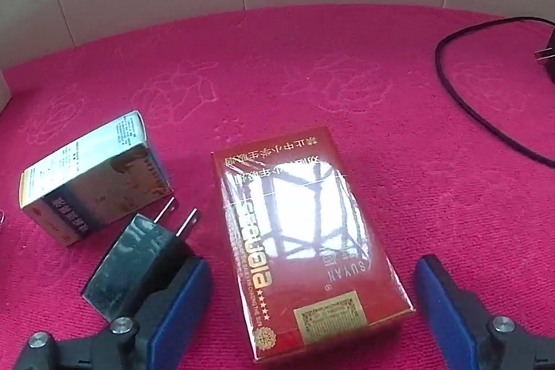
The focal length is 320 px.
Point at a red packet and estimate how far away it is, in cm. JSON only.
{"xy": [317, 277], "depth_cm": 9.8}
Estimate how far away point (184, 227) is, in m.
0.129
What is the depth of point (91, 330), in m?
0.101
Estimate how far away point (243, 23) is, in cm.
25.3
